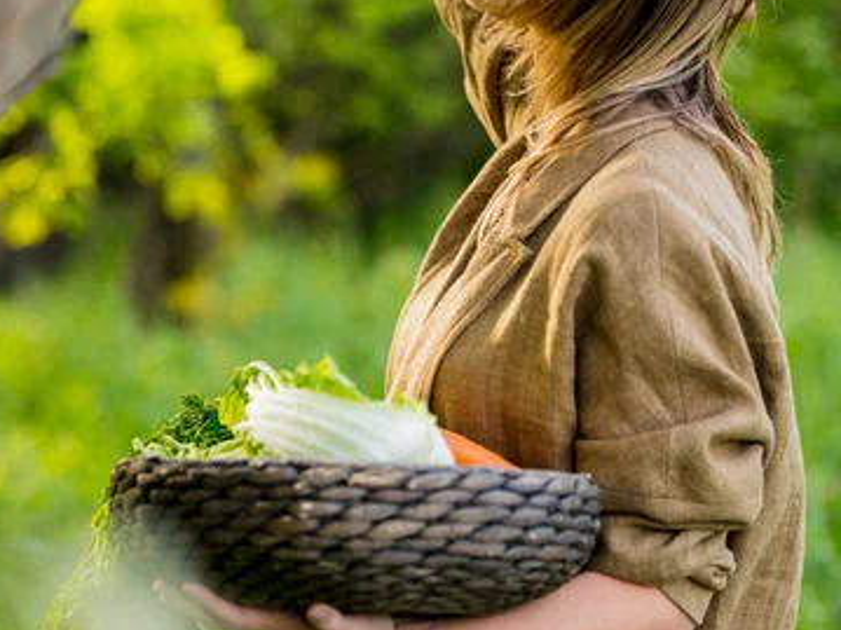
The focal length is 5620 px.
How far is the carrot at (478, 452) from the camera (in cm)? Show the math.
Opposite edges: (441, 431), (515, 467)
Actual size ≈ 6.1 cm
Size in the image = sqrt((515 - 441)^2 + (467 - 431)^2) = 82 px
Depth = focal length * actual size / size in the image = 5620 * 6.1 / 82 = 418.1 cm
